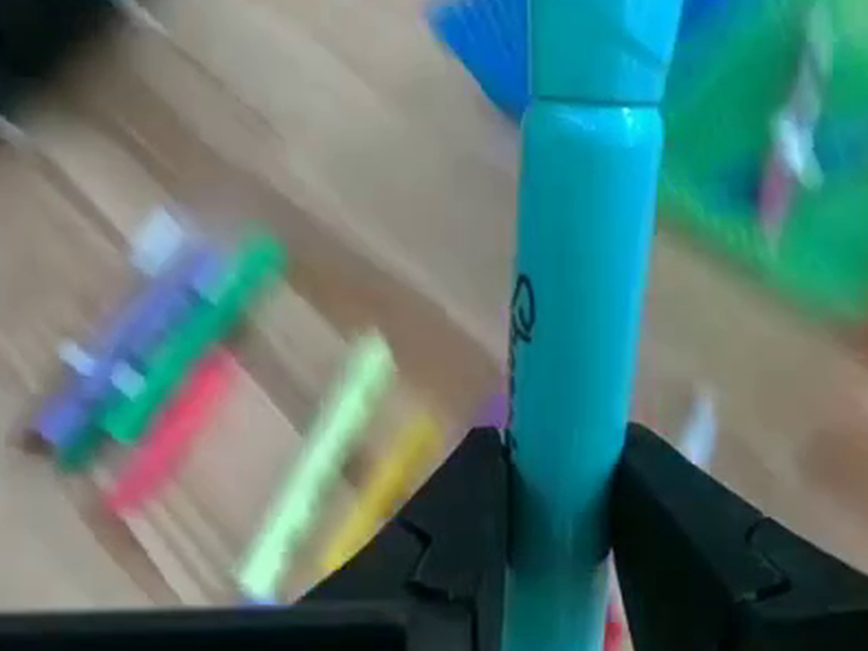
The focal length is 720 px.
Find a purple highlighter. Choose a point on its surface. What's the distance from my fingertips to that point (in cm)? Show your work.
Where the fingertips would meet: at (563, 457), depth: about 10.9 cm
Purple highlighter: at (146, 317), depth: about 35.7 cm
Forward = object depth - fingertip depth = 35.7 - 10.9 = 24.8 cm
Right of the fingertips: about -18.5 cm
Down from the fingertips: about -2.7 cm
Distance = sqrt(forward^2 + right^2 + down^2) = sqrt(24.8^2 + (-18.5)^2 + (-2.7)^2) = 31.1 cm
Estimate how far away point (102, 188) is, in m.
0.405
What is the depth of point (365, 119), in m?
0.385
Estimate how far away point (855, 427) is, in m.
0.288
